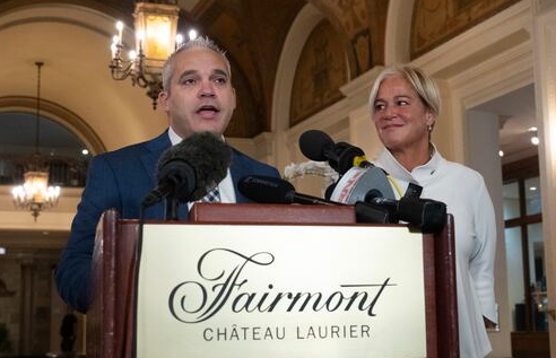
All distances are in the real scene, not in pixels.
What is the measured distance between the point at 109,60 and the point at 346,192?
576 inches

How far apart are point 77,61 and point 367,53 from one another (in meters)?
7.89

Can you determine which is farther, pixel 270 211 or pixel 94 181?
pixel 94 181

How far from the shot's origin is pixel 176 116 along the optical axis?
1.86m

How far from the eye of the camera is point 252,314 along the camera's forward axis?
1.25 meters

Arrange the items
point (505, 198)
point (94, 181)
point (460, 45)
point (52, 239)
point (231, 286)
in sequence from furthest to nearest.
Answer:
1. point (52, 239)
2. point (505, 198)
3. point (460, 45)
4. point (94, 181)
5. point (231, 286)

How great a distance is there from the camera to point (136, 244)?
1207 mm

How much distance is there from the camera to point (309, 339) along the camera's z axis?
127 centimetres

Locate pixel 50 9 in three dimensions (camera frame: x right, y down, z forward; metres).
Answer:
(-3.48, -2.59, 13.56)

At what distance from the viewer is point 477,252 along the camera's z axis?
212cm

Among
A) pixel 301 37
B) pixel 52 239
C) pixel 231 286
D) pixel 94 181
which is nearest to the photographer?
pixel 231 286

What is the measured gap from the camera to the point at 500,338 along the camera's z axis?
31.8 ft

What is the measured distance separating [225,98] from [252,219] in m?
0.59

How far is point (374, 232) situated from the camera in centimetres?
133

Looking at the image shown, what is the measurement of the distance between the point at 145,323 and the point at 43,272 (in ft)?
102

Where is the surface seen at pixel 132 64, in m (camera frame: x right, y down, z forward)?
(-1.34, -1.05, 8.20)

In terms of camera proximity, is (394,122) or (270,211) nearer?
(270,211)

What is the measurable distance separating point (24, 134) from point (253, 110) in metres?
17.5

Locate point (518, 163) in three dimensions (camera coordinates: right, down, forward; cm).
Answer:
(443, -29, 1636)

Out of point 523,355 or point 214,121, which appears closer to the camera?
point 214,121

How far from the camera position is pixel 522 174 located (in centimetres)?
1639

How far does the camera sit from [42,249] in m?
30.5

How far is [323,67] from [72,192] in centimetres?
1374
